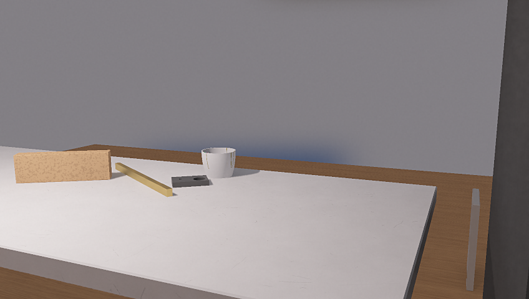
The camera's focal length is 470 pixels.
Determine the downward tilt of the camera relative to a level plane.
~10°
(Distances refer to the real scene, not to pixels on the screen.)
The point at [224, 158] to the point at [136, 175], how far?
~16.8 cm
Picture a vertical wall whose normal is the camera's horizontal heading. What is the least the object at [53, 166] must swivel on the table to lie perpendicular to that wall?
~81°
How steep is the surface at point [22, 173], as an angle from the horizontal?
~90°
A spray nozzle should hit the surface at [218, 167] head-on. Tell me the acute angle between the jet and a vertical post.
~80°
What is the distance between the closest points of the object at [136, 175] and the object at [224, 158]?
~10.8 cm
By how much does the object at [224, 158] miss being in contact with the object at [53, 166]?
~17.6 cm
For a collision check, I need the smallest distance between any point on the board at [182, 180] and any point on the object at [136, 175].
~2.3 cm
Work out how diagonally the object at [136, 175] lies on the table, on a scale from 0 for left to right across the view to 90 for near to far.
~55°
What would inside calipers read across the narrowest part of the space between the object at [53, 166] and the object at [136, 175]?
~2.7 cm
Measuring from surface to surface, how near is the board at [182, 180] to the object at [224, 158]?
~1.4 cm
